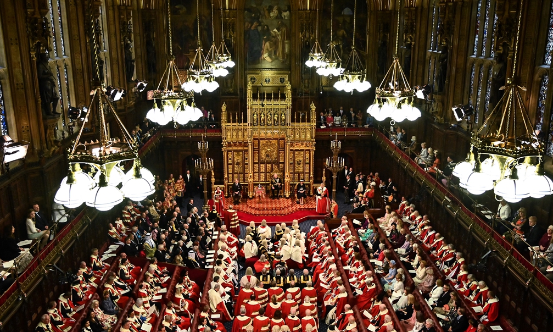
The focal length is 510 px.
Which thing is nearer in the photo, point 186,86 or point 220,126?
point 186,86

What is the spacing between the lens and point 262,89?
26275mm

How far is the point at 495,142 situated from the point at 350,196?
17.2 meters

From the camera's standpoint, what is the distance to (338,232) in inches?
678

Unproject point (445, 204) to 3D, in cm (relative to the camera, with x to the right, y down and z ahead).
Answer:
(508, 115, 1527)

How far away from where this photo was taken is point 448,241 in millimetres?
15531

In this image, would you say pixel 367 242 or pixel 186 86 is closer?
pixel 186 86

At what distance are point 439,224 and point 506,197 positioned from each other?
11576 mm

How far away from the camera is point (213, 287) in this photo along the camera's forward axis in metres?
12.9

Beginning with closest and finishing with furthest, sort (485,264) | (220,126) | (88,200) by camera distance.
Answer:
(88,200) < (485,264) < (220,126)

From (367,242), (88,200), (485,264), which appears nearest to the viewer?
(88,200)

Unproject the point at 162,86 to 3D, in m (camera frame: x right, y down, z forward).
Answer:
(-5.61, -3.95, 25.01)

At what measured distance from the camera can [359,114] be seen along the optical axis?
82.8 ft

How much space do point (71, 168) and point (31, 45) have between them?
32.9ft

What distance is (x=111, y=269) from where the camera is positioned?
44.7 feet

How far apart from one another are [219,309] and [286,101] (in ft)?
37.2

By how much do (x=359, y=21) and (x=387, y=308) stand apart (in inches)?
707

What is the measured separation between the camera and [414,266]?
1447cm

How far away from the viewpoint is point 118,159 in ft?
16.7

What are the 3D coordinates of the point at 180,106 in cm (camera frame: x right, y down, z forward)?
(-170, -105, 895)

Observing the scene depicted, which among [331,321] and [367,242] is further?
[367,242]

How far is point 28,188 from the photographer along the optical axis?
13.4 m

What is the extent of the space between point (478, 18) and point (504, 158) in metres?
13.5
